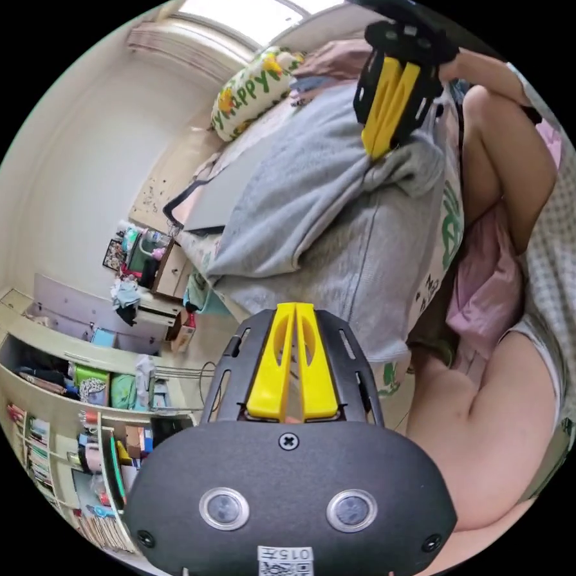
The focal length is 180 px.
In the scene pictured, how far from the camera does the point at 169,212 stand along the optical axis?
4.243 ft

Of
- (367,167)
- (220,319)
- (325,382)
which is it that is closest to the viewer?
(325,382)

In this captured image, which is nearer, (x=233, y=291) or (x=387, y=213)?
(x=387, y=213)

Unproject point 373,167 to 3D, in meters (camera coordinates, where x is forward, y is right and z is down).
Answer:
(0.139, 0.080, -0.117)

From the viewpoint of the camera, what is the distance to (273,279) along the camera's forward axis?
8.94 inches

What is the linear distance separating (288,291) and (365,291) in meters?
0.089

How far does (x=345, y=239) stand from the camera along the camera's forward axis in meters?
0.162

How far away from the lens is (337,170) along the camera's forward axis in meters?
0.174

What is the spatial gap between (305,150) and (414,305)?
9.88 inches

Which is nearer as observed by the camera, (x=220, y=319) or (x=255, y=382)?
(x=255, y=382)

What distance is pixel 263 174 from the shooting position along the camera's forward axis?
0.292 m

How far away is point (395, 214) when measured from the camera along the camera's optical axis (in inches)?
5.69

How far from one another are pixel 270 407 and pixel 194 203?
69.49 inches

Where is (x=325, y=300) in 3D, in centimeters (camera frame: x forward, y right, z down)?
(16.7, 3.5, 1.2)

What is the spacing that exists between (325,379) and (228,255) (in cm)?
27.3

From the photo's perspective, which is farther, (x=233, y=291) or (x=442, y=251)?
(x=233, y=291)

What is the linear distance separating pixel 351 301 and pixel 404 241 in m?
0.077

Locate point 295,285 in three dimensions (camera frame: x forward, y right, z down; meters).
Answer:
(0.198, 0.008, -0.003)

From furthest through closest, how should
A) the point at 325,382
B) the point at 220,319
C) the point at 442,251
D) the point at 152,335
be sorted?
the point at 152,335
the point at 220,319
the point at 442,251
the point at 325,382

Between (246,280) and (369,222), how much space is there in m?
0.194

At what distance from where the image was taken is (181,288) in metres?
1.653

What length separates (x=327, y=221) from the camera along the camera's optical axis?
6.53 inches

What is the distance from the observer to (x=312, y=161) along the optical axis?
20.1cm
